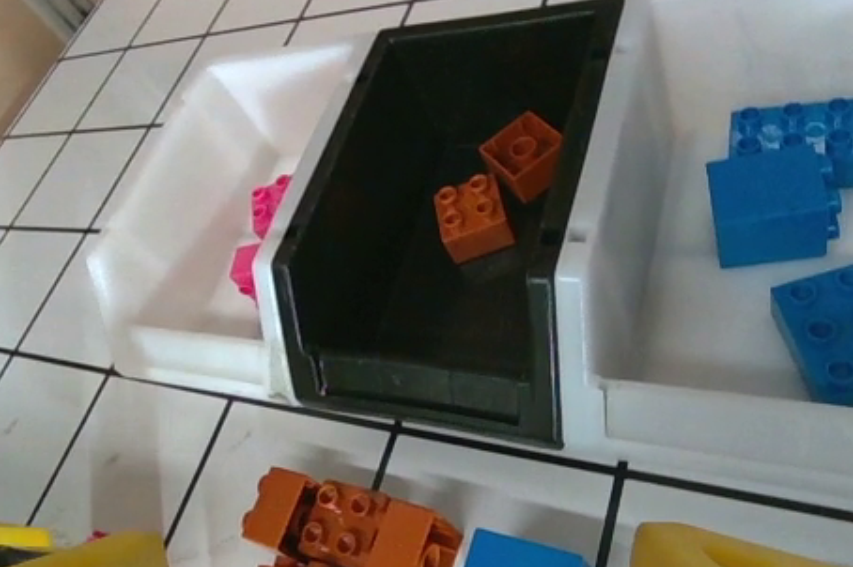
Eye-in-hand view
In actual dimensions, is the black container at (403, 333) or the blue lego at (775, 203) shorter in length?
the blue lego
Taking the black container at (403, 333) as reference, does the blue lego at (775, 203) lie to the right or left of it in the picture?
right
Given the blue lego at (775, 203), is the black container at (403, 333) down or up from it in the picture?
down
